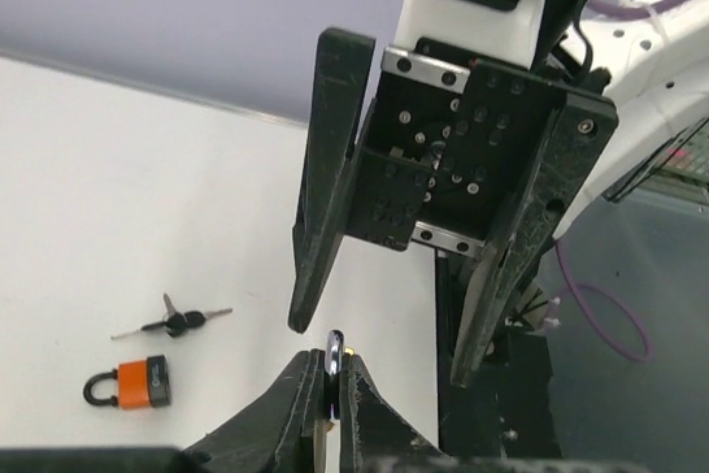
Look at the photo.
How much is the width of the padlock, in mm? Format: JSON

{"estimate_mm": 41}

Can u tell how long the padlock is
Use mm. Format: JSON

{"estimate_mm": 77}

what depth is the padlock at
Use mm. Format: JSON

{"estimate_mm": 455}

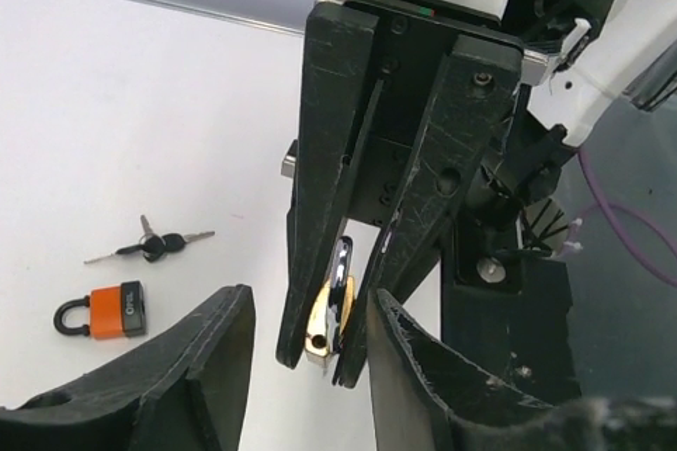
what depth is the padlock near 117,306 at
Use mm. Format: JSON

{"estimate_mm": 457}

